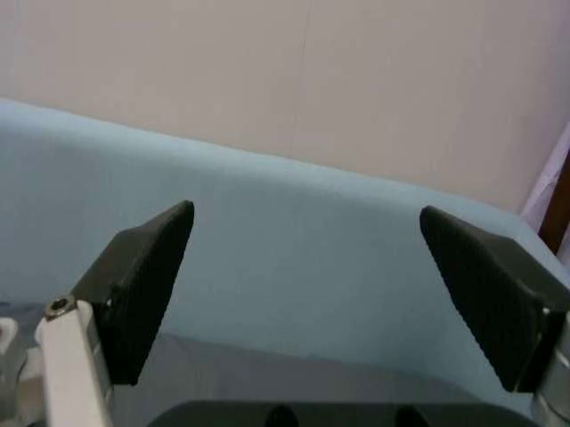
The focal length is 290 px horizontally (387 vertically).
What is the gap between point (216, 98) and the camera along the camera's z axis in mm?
423

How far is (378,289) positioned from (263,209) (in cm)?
16.1

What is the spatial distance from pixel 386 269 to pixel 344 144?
0.537 feet

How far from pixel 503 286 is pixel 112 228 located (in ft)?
1.183

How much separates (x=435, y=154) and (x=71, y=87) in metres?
0.550

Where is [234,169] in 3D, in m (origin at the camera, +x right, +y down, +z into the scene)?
(-0.054, -0.040, 0.330)

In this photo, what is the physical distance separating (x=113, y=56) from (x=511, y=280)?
486mm

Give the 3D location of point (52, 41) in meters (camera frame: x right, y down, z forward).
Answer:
(-0.323, -0.186, 0.403)

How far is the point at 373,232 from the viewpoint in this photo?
1.111 ft

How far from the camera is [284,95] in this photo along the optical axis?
42.5 centimetres

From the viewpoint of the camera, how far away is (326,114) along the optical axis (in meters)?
0.432

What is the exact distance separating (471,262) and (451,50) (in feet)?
1.375

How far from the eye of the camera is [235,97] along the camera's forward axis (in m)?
0.424

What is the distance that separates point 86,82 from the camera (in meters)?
0.415

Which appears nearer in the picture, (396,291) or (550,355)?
(550,355)

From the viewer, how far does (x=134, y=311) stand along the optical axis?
0.264 feet

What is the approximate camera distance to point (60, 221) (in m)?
0.330

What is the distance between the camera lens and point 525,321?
0.077 metres

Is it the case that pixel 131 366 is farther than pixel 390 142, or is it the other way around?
pixel 390 142

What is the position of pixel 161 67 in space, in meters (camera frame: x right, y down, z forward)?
(-0.174, -0.162, 0.413)

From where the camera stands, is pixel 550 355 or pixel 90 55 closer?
pixel 550 355
